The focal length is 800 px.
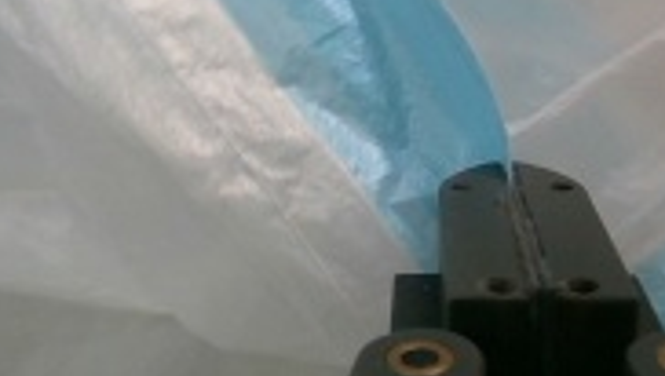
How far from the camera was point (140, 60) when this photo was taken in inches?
5.25

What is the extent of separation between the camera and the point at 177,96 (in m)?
0.131

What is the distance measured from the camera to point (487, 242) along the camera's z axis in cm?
8.9

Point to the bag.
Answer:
(34,114)

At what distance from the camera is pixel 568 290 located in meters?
0.078

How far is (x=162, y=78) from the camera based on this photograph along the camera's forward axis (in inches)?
5.21

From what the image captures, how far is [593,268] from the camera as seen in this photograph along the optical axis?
0.264 ft
